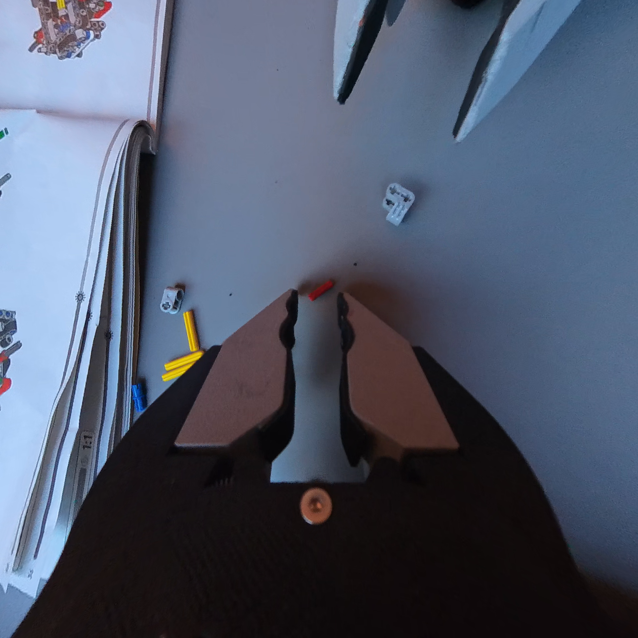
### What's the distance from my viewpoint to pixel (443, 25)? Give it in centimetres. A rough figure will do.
Estimated at 16 cm.

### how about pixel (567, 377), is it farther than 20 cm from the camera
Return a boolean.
false

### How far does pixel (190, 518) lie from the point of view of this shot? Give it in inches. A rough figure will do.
2 in from the camera.

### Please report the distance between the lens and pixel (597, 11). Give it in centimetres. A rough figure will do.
16 cm from the camera.

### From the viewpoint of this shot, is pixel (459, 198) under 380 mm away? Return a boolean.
true

